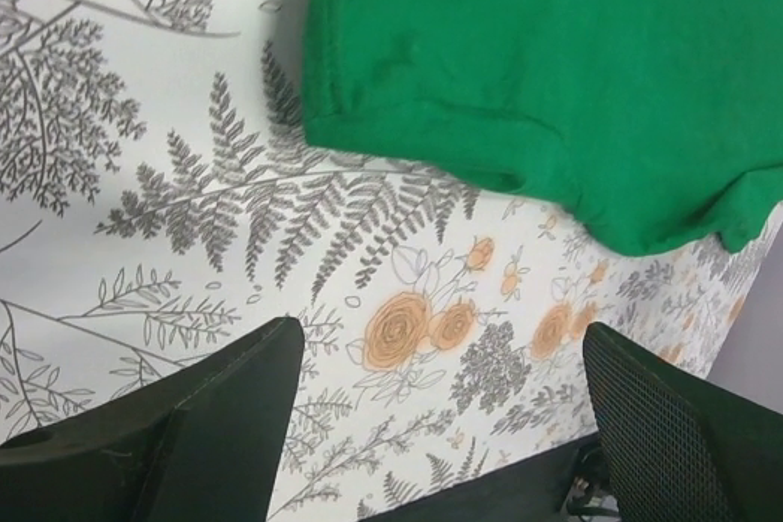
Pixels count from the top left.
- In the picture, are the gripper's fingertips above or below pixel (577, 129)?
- In the picture, the gripper's fingertips are below pixel (577, 129).
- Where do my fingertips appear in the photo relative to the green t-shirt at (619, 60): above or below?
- The fingertips appear below the green t-shirt at (619, 60) in the photo.
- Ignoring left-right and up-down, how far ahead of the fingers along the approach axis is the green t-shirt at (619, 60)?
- 179 mm.
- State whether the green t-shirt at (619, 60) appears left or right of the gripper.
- My answer: right.
